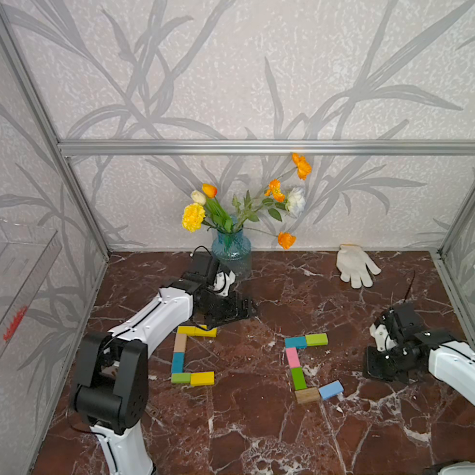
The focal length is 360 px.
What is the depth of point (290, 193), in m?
0.991
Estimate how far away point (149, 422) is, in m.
0.869
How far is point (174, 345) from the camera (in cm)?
99.1
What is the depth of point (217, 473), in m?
0.794
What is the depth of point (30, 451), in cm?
86.8
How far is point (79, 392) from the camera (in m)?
0.507
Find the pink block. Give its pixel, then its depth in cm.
(293, 359), 96.3 cm
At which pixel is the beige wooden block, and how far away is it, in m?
(179, 347), 0.992 m
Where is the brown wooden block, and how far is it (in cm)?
(308, 395), 89.5 cm
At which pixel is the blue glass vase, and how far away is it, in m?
(230, 252), 1.067 m
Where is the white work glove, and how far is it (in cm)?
(352, 262), 119.6 cm
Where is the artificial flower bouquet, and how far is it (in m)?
(207, 211), 1.021 m
